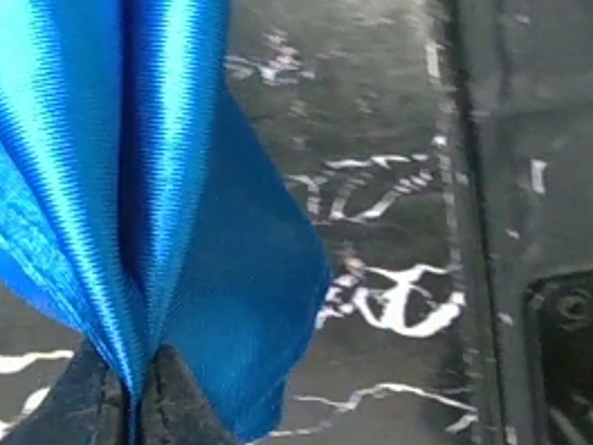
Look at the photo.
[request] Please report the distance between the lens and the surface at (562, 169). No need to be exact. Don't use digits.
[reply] three hundred fifty-seven millimetres
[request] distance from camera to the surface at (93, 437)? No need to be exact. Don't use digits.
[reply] ninety-nine millimetres
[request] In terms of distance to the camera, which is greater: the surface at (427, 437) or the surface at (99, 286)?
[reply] the surface at (427, 437)
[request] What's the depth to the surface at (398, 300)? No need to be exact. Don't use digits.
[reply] three hundred sixty millimetres
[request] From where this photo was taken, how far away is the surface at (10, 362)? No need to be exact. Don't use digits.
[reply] three hundred forty-nine millimetres
